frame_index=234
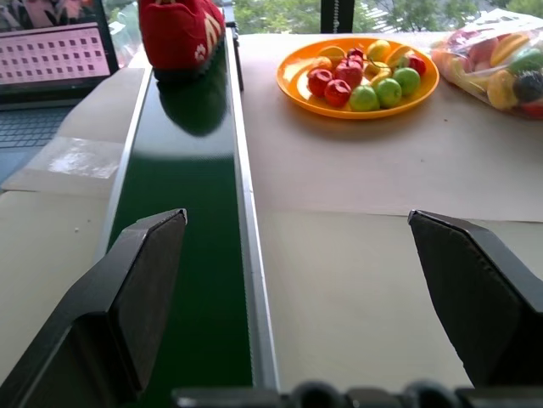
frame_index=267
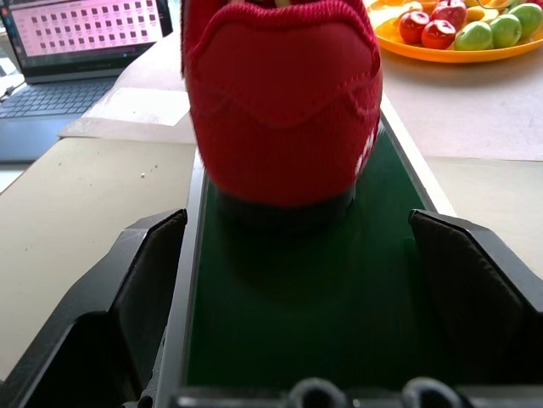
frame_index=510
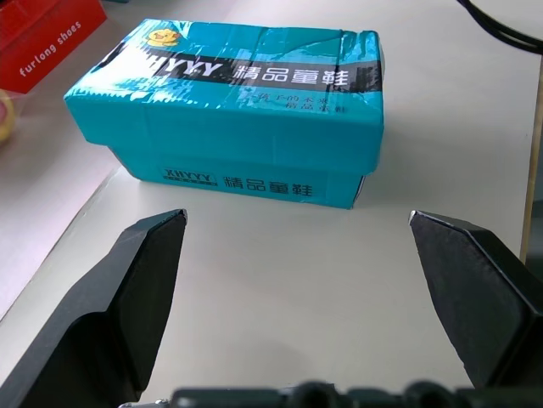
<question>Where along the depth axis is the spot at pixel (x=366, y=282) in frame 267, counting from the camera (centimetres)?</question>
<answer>9.8</answer>
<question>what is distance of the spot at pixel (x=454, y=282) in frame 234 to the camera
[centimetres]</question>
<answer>7.8</answer>
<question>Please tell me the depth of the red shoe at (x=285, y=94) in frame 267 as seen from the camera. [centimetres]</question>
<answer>7.9</answer>
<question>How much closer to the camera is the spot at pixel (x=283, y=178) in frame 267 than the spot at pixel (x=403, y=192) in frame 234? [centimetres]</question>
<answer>20.2</answer>
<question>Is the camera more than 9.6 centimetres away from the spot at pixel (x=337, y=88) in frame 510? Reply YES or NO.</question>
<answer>YES</answer>
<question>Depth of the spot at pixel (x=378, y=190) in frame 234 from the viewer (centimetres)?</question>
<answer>30.1</answer>
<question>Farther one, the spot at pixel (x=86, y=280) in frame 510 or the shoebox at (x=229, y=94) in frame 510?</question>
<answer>shoebox at (x=229, y=94) in frame 510</answer>
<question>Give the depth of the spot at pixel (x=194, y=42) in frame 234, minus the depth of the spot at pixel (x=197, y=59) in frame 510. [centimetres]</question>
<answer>6.4</answer>
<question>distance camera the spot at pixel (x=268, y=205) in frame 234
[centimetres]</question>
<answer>29.2</answer>
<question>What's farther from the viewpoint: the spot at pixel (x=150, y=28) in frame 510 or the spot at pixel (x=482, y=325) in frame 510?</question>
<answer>spot at pixel (x=150, y=28) in frame 510</answer>
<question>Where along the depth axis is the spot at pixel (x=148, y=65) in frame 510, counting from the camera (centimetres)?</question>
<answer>23.2</answer>
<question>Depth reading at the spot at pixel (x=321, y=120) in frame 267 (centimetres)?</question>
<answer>8.3</answer>
